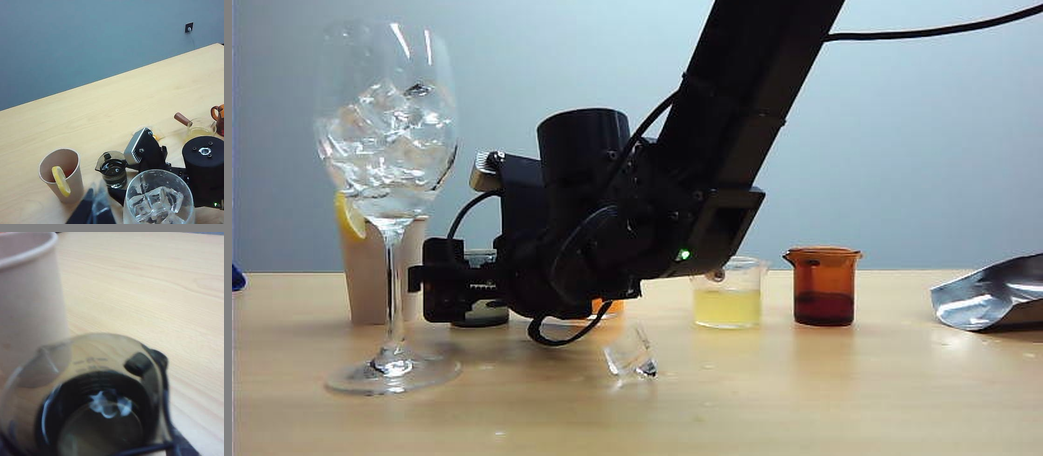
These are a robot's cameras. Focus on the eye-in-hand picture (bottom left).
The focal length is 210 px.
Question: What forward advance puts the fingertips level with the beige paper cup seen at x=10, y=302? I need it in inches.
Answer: about 1.6 in

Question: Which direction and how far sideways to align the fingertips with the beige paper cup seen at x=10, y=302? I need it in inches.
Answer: left by 1.7 in

